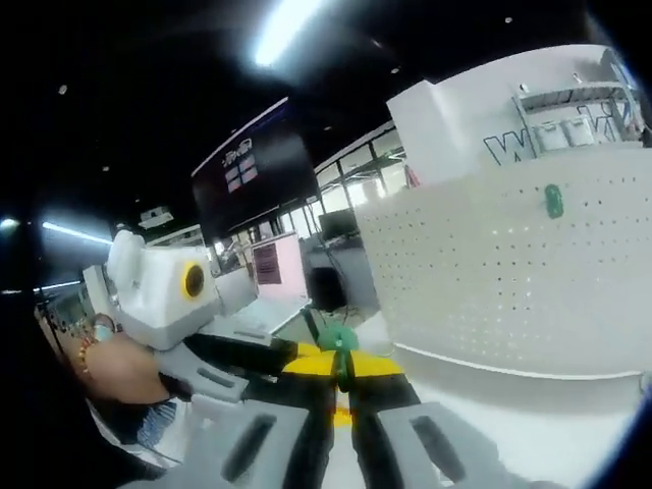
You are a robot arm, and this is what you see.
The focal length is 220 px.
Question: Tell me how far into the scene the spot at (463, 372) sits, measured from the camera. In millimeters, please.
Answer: I'd estimate 337 millimeters.

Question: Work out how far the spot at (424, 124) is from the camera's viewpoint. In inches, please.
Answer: Roughly 90.2 inches.

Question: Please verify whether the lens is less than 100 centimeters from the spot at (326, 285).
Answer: nope

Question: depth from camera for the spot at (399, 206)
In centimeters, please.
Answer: About 38.1 centimeters.

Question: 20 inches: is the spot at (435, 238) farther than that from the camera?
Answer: nope

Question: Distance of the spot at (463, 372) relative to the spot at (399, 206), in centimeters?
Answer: Around 36.3 centimeters.

